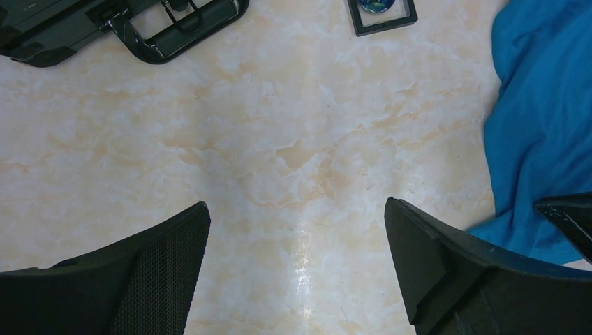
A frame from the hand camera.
Q1. What is the depth value of the point at x=211, y=68?
A1. Maybe 33.1 cm.

Q2. From this vantage point, how far off is the point at x=88, y=128?
A2. 32.4 cm, roughly.

Q3. Tell me the distance from the viewpoint to the point at x=496, y=48.
A3. About 34.1 cm.

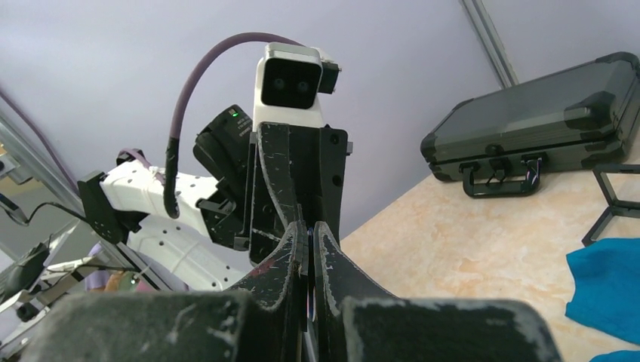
Q4. What is the depth value of the point at x=518, y=283?
A4. Maybe 42.3 cm.

Q5. From this vantage point, how far off is the point at x=289, y=14?
A5. 72.2 cm, roughly.

Q6. Tell me the distance from the viewpoint to the point at x=203, y=50.
A6. About 70.8 cm.

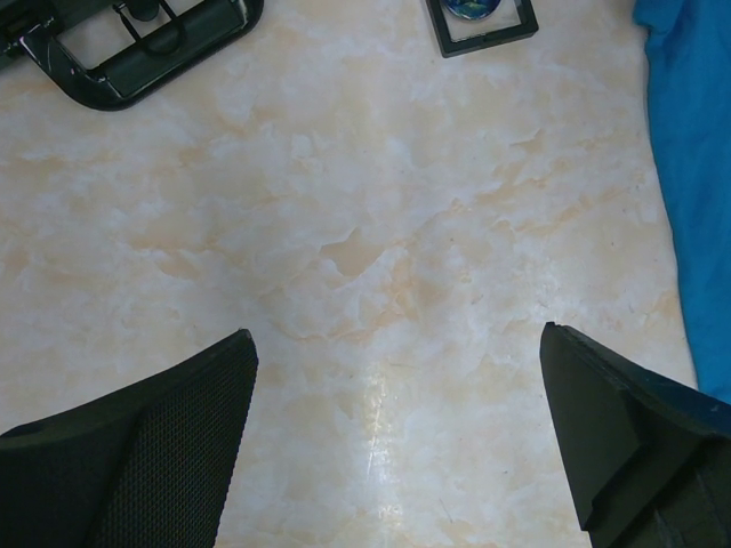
Q7. What is the depth value of the point at x=423, y=420?
A7. Maybe 33.6 cm.

Q8. From this vantage point, how far off is the point at x=73, y=306?
A8. 32.9 cm, roughly.

Q9. Tell me the distance from the viewpoint to the point at x=37, y=61.
A9. About 29.5 cm.

